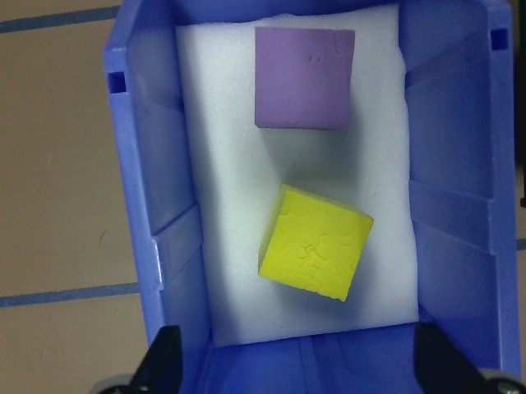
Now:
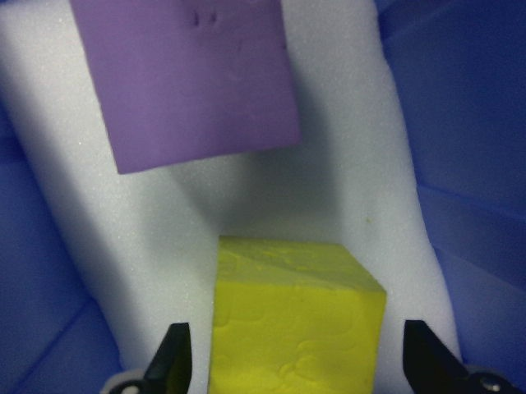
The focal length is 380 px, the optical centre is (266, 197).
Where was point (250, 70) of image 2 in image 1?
[330, 86]
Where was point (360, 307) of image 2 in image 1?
[358, 223]
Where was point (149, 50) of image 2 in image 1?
[285, 67]
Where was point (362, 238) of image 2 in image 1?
[368, 205]
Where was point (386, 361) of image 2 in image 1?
[367, 291]
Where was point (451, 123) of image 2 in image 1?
[431, 140]
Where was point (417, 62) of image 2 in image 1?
[420, 103]
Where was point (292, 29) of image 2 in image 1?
[353, 70]
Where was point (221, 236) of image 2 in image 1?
[283, 183]
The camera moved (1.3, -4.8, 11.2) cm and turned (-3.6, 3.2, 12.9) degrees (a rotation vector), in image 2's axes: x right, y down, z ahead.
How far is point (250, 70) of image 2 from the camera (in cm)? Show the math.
Match in image 1: (330, 86)
Lens distortion: small
Without the rotation = (330, 86) rotated by (3.6, -3.2, -12.9) degrees = (280, 51)
Shift in x = 280 - 250 = 30 px
Pixels from centre = 280 - 266 = 14 px
Depth = (focal length * move right - pixels from centre * move ahead) / shift = (380 * 1.3 - 14 * 11.2) / 30 = (494 - 156.8) / 30 = 337.2 / 30 = 11.2 cm
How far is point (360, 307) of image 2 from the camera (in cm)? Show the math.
Match in image 1: (358, 223)
Lens distortion: small
Without the rotation = (358, 223) rotated by (3.6, -3.2, -12.9) degrees = (337, 181)
Shift in y = 181 - 307 = -126 px
Pixels from centre = 181 - 197 = -16 px
Depth = (focal length * move down - pixels from centre * move ahead) / shift = (380 * (-4.8) - (-16) * 11.2) / (-126) = (-1824 - (-179.2)) / (-126) = -1644.8 / (-126) = 13.1 cm
